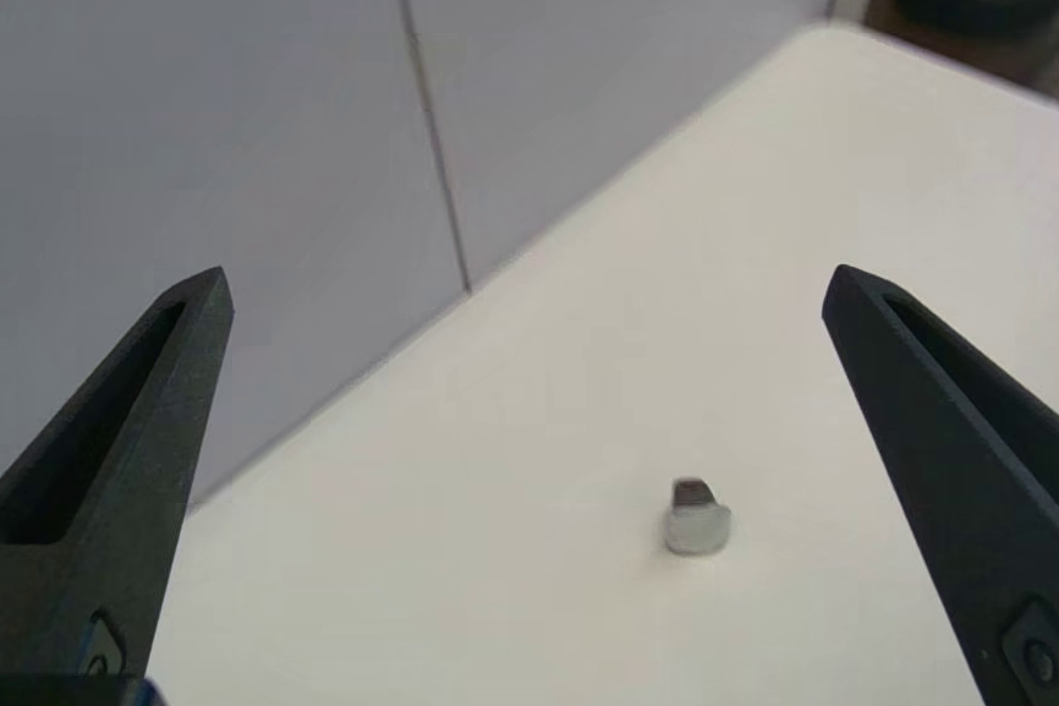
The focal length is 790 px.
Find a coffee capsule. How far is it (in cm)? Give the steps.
Position in the image: (696, 516)
Edge pixels: (695, 555), (700, 478)
Apparent span = sqrt((700 - 695)^2 + (555 - 478)^2) = 77 px
True span: about 3.8 cm
Depth = focal length * true span / apparent span = 790 * 3.8 / 77 = 39.0 cm
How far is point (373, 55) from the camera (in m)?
0.36
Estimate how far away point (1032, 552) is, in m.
0.07
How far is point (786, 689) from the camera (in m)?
0.36
